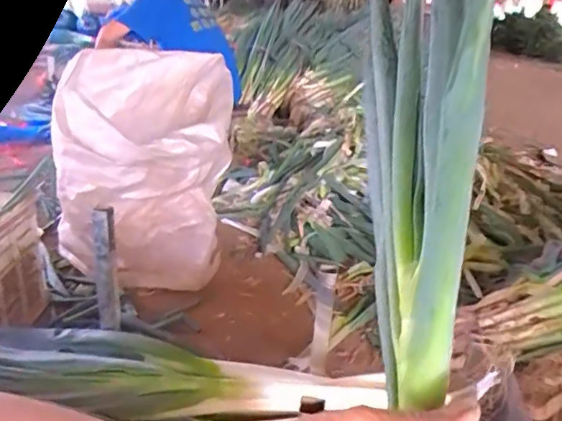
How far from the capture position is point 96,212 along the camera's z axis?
778 millimetres

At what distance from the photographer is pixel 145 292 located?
1.463 metres

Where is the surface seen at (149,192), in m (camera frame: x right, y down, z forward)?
(-0.339, -0.045, 1.335)

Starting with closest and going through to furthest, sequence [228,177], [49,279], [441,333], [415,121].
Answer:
[441,333] → [415,121] → [49,279] → [228,177]

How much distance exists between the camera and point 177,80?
1.568 meters

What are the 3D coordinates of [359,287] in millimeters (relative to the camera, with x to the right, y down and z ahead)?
(228, 224, 1500)

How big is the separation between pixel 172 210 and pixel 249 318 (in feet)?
1.168

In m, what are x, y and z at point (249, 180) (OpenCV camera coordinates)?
(-0.127, -0.121, 2.098)

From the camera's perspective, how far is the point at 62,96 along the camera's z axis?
124.4cm

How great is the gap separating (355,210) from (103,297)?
0.998m

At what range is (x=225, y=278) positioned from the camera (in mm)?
1576

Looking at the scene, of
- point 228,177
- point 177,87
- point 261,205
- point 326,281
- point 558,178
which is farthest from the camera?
point 558,178

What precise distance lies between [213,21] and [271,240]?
1199 millimetres

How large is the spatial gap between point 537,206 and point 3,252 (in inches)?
66.20

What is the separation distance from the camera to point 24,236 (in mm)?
1227

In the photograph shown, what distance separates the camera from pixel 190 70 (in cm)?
155.4

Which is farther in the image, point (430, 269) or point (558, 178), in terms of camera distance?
point (558, 178)

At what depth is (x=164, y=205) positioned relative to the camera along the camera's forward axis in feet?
4.569

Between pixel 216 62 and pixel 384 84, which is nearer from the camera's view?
pixel 384 84

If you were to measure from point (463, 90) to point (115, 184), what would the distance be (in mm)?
1099

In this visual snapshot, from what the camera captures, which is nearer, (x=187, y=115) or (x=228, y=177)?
(x=187, y=115)

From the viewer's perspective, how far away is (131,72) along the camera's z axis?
4.650 feet

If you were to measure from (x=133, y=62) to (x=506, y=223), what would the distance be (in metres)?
1.236
